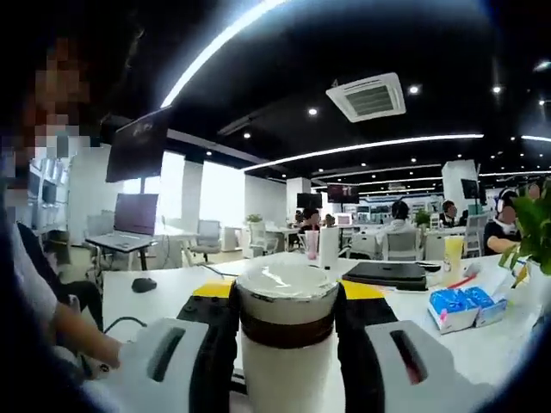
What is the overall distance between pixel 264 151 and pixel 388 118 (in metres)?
3.350

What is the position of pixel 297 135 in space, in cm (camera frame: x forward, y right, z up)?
(387.8, 26.4, 143.8)

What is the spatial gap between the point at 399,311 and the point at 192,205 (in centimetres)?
497.6

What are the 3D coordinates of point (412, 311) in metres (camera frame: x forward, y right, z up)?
(0.329, 0.343, -0.300)

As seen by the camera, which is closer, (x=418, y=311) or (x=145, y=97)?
(x=418, y=311)

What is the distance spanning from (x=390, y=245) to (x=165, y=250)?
10.384 ft

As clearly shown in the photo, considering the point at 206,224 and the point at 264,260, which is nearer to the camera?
the point at 264,260

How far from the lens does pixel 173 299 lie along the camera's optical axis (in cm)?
39.5

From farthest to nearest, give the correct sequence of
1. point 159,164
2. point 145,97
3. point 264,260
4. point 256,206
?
1. point 256,206
2. point 145,97
3. point 264,260
4. point 159,164

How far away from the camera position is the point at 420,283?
1.487 ft

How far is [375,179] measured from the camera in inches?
230.69

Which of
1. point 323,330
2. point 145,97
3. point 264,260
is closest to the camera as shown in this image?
point 323,330

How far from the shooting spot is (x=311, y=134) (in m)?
3.810

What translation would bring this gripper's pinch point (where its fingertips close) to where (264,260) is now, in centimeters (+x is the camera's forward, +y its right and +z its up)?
(91.7, -13.7, -30.8)

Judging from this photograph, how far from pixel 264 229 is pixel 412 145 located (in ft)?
13.440

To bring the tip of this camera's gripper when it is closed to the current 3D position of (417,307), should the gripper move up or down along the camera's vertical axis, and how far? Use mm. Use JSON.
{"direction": "down", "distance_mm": 247}

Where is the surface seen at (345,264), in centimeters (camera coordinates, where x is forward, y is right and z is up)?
(91.0, 32.7, -35.3)

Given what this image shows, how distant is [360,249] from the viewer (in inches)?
99.08

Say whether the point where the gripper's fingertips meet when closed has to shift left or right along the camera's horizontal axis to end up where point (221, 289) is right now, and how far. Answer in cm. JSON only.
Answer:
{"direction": "left", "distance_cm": 4.6}

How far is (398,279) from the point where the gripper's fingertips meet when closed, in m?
0.609

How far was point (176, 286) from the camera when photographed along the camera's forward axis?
1.628 feet

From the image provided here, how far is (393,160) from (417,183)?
180.3 centimetres

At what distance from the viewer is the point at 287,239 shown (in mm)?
3865

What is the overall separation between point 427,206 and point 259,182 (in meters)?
6.093

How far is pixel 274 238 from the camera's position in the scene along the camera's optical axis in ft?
11.995

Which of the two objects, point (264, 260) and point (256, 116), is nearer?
point (264, 260)

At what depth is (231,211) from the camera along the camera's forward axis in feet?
18.025
